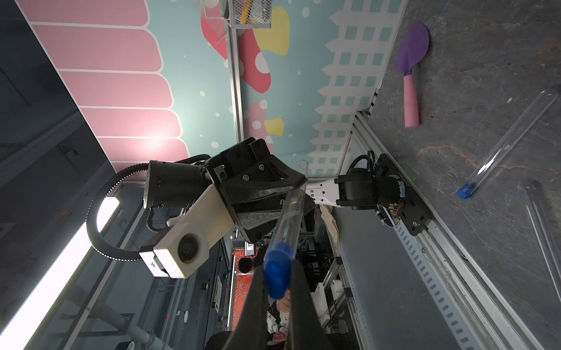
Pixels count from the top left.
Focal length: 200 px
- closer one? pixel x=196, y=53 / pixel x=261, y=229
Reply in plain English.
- Pixel x=261, y=229, it seems.
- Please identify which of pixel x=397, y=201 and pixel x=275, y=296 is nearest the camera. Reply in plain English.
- Looks like pixel x=275, y=296.
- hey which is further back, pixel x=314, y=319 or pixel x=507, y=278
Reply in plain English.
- Pixel x=507, y=278 lies farther out.
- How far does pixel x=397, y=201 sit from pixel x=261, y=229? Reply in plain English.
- It's about 38 centimetres.
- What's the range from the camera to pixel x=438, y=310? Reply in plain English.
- About 37 centimetres from the camera.
